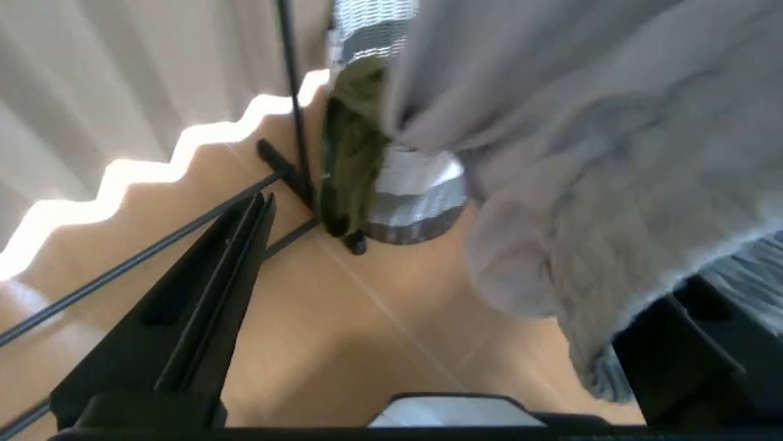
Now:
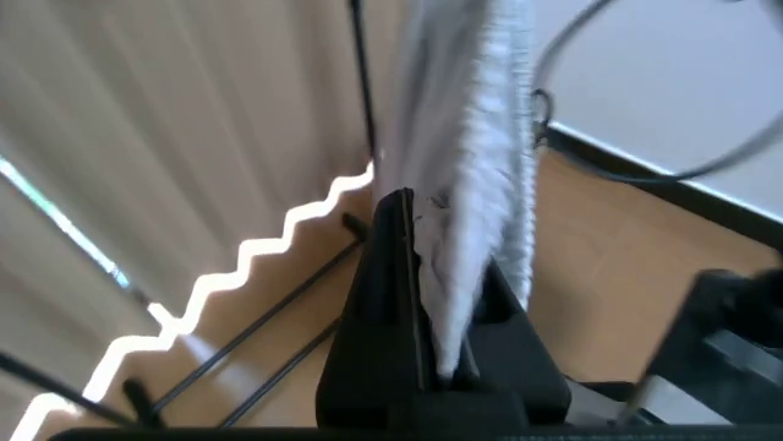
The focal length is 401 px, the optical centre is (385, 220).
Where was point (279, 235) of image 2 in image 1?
[166, 160]
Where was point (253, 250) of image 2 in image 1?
[129, 175]
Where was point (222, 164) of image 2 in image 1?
[54, 32]
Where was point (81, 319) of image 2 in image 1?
out of view
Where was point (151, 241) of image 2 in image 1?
out of view
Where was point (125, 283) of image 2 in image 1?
out of view
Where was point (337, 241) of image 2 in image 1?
[247, 175]
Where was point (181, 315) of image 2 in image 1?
[6, 251]
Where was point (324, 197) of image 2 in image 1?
[237, 118]
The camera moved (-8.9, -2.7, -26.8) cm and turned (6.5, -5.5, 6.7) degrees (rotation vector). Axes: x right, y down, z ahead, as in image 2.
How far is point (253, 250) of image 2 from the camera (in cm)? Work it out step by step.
In image 1: (129, 175)
Lens distortion: small
Without the rotation = (129, 175) rotated by (-6.5, 5.5, -6.7) degrees = (180, 248)
Disparity in x = 180 − 253 = -73 px
Pixels from centre = 180 − 385 = -205 px
Depth = (focal length × move right − pixels from centre × move ahead) ÷ disparity = (401 × (-8.9) − (-205) × (-26.8)) ÷ (-73) = (-3568.9 − 5494) ÷ (-73) = -9062.9 ÷ (-73) = 124.1 cm
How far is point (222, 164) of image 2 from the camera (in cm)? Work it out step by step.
In image 1: (54, 32)
Lens distortion: small
Without the rotation = (54, 32) rotated by (-6.5, 5.5, -6.7) degrees = (110, 129)
Disparity in x = 110 − 222 = -112 px
Pixels from centre = 110 − 385 = -275 px
Depth = (focal length × move right − pixels from centre × move ahead) ÷ disparity = (401 × (-8.9) − (-275) × (-26.8)) ÷ (-112) = (-3568.9 − 7370) ÷ (-112) = -10938.9 ÷ (-112) = 97.7 cm
